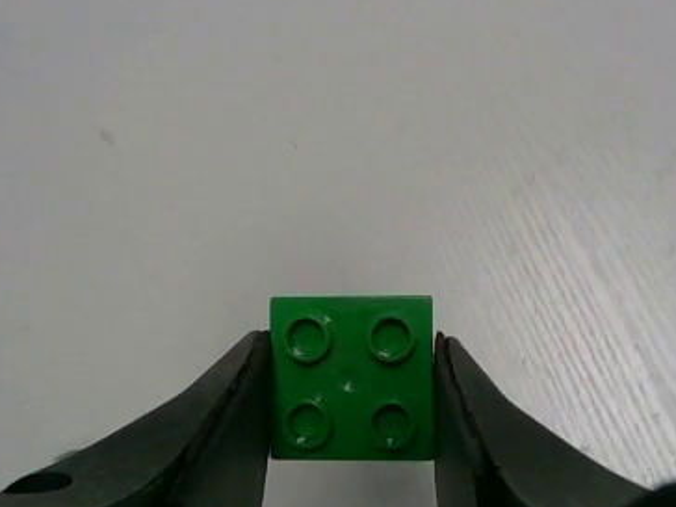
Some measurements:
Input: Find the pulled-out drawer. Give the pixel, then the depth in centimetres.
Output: Pulled-out drawer not visible.
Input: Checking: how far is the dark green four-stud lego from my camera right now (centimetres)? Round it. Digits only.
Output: 13
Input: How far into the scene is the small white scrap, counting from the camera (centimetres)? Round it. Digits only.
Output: Can't see any small white scrap.
